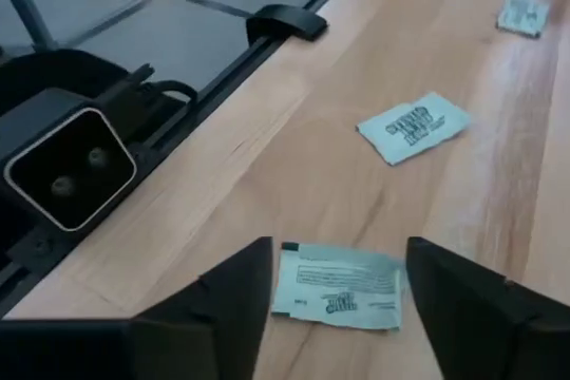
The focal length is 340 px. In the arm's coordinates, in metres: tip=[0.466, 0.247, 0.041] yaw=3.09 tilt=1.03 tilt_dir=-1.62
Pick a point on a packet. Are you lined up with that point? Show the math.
Packet: at (338, 285)
Where the gripper would land if it went straight down: (332, 295)
Gap right in the picture ≈ 0.003 m
Gap up in the picture ≈ 0.004 m
Picture right, in the arm's axes = (cos(yaw), sin(yaw)) = (cos(3.09), sin(3.09)) = (-0.999, 0.052)
Picture up, in the arm's axes = (-sin(yaw), cos(yaw)) = (-0.052, -0.999)
Move = gap right * picture right + gap up * picture up = 0.003 * (-0.999, 0.052) + 0.004 * (-0.052, -0.999) = (-0.003, -0.004) m
Goal = tip + move = (0.466, 0.247) + (-0.003, -0.004) = (0.463, 0.243) m
Length of the move = sqrt((-0.003)^2 + (-0.004)^2) = 0.005 m
Lined up (within 0.02 m)? 0.005 < 0.02, so yes
